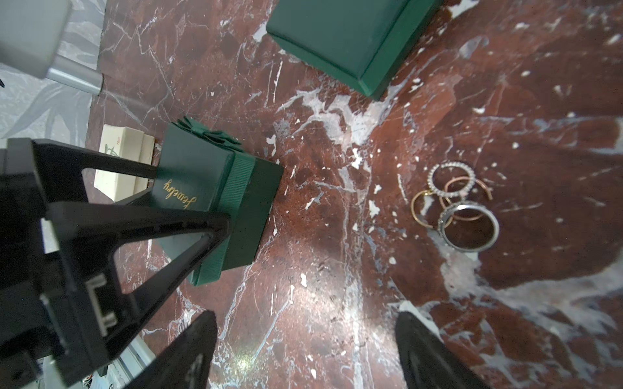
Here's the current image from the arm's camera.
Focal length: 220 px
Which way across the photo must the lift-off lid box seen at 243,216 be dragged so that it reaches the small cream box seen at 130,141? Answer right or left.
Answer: Left
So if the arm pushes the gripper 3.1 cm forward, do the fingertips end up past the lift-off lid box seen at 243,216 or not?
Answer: No
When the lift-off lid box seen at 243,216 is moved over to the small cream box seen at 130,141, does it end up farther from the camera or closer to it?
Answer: Farther
